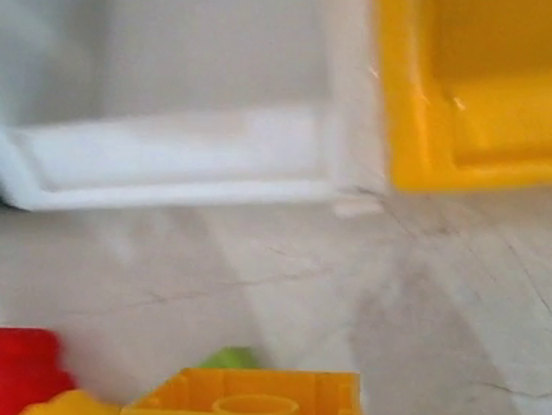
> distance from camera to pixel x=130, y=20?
9.0 in
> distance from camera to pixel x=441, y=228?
7.2 in
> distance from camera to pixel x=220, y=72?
8.4 in
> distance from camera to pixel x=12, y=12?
7.2 in
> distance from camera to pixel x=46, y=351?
8.0 in
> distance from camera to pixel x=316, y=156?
6.2 in
